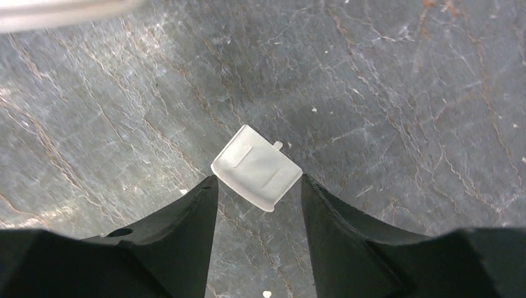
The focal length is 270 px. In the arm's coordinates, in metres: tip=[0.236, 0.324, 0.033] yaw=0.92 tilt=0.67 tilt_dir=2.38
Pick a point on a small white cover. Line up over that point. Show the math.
Small white cover: pixel (254, 169)
Going straight down, the gripper lands at: (256, 170)
Error right in the image ≈ -0.001 m
Error up in the image ≈ 0.002 m
Image right, in the arm's axes = (cos(yaw), sin(yaw)) = (cos(0.92), sin(0.92)) = (0.606, 0.796)
Image up, in the arm's axes = (-sin(yaw), cos(yaw)) = (-0.796, 0.606)
Move = error right × image right + error up × image up = -0.001 × (0.606, 0.796) + 0.002 × (-0.796, 0.606) = (-0.002, 0.000) m
Target = tip + move = (0.236, 0.324) + (-0.002, 0.000) = (0.234, 0.324) m
Length of the move = √((-0.002)² + 0.000²) = 0.002 m
Already lined up (within 0.02 m)? 0.002 < 0.02, so yes
